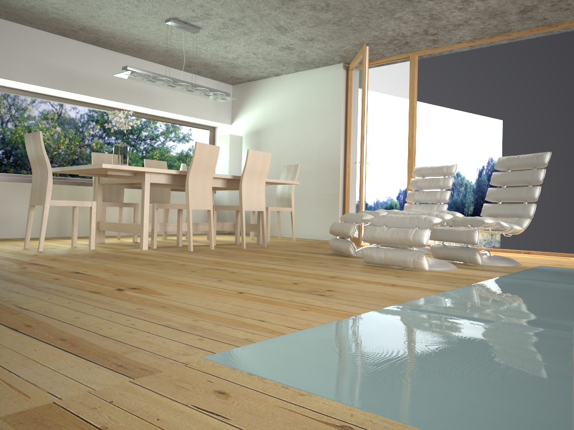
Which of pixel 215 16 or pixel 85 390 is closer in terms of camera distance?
pixel 85 390

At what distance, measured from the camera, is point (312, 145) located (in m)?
7.12

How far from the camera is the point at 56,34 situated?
599 cm

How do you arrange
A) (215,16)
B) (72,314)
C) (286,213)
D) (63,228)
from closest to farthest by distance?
(72,314), (215,16), (63,228), (286,213)

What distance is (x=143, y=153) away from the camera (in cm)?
745

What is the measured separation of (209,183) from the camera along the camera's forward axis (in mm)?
4896

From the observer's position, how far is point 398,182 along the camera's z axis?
84.6ft

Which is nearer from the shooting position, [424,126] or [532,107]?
[532,107]

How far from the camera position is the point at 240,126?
8.08 m

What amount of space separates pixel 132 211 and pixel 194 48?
235 cm

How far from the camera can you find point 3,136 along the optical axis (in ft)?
19.5

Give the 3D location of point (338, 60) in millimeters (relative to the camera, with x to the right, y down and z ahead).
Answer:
(702, -1890, 6731)

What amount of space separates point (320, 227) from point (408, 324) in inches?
204

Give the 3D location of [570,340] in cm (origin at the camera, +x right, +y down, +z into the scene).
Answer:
(95, 47, 165)

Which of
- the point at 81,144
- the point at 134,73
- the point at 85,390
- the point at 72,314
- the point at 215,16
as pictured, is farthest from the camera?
the point at 81,144

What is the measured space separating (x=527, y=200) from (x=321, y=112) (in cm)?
342

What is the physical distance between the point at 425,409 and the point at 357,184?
5236 mm

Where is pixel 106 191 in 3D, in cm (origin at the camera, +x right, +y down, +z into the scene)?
(-210, -10, 577)

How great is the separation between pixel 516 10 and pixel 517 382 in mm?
4708

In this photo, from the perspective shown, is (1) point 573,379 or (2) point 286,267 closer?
(1) point 573,379

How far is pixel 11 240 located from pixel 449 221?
446 centimetres

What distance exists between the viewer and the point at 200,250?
4711mm

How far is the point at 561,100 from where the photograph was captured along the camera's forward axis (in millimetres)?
5215
